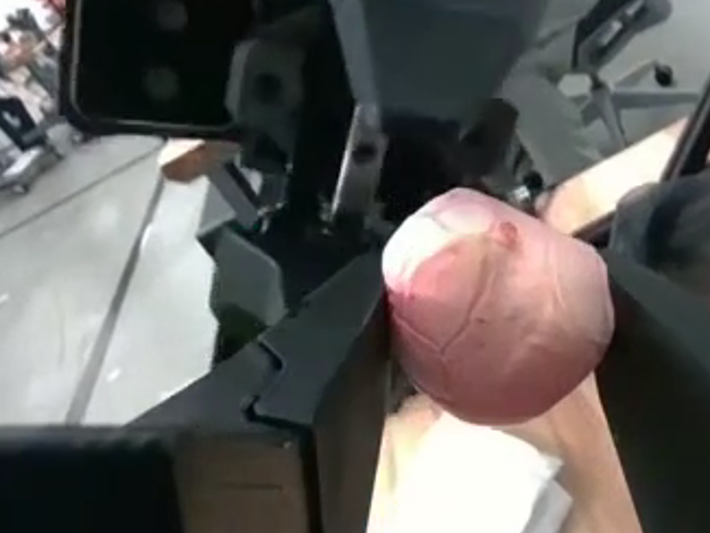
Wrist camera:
Query: the red ball at (499, 282), width
Use inches.
Result: About 1.2 inches
Query: Depth of the red ball at (499, 282) from the viewer, in inches?
Result: About 3.6 inches
